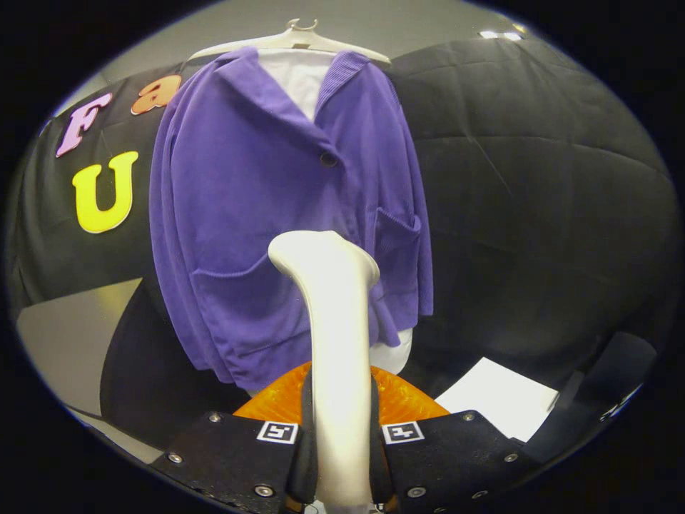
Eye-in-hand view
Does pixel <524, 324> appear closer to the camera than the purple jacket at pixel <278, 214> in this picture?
No
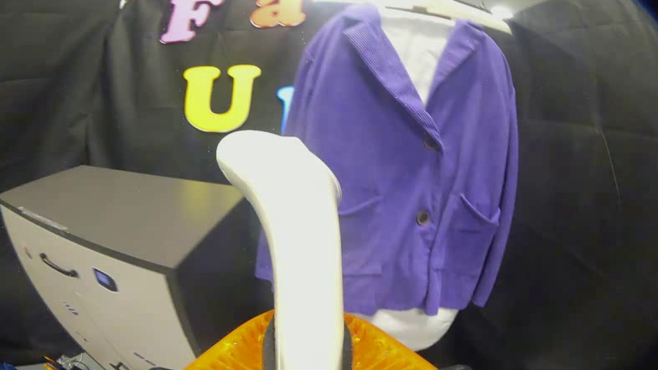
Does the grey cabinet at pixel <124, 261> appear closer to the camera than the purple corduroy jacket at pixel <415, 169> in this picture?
Yes
